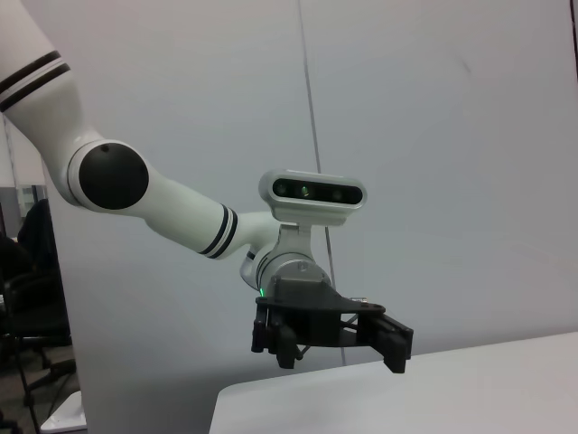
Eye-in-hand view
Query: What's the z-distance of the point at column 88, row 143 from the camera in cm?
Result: 46.5 cm.
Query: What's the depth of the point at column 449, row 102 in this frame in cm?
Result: 84.1 cm.
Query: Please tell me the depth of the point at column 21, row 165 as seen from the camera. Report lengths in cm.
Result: 248.5 cm.
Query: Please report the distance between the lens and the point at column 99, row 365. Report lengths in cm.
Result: 82.0 cm.
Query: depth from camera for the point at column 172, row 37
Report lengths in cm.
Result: 79.4 cm.
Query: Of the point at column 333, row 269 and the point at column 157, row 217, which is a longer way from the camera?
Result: The point at column 333, row 269.
